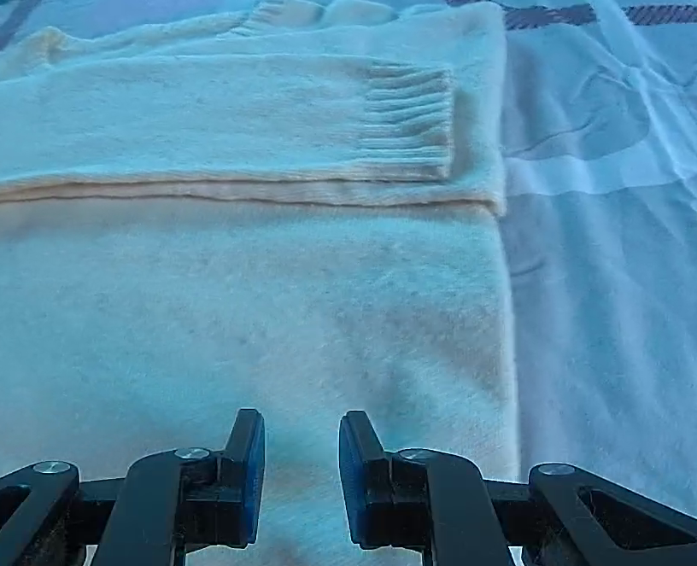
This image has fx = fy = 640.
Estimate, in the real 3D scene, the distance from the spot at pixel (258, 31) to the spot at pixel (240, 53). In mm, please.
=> ~31 mm
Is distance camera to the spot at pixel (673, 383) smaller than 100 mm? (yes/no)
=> No
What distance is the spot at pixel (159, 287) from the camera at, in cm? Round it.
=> ~22 cm
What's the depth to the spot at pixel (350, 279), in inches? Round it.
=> ~8 in
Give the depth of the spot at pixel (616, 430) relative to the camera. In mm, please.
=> ~176 mm
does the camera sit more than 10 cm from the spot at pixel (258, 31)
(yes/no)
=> Yes
